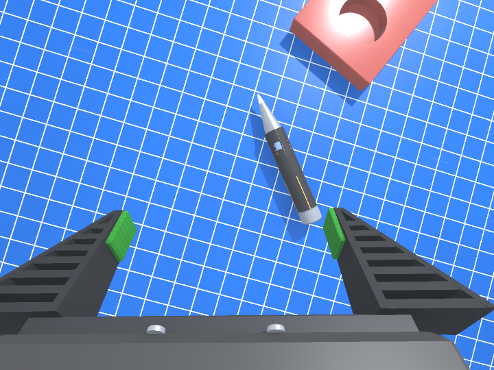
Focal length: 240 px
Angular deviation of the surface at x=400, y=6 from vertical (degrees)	90
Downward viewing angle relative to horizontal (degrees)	87
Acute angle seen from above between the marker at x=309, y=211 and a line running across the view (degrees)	66
